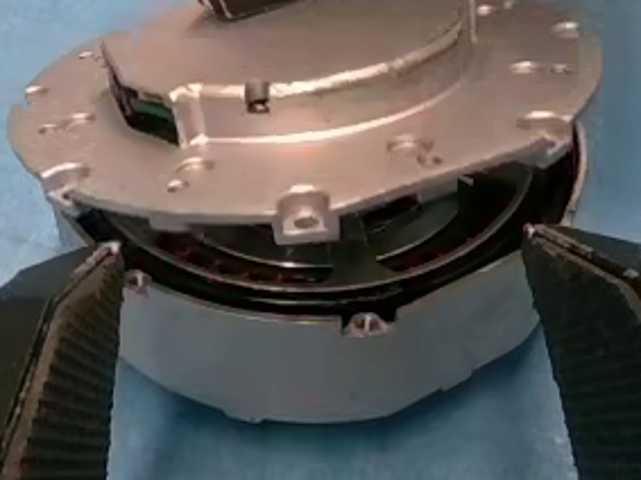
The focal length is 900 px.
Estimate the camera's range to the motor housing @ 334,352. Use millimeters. Approx. 131 mm
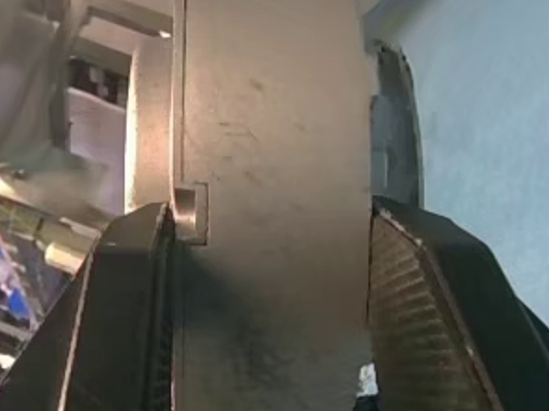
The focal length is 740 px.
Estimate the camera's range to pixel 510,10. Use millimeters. Approx. 601 mm
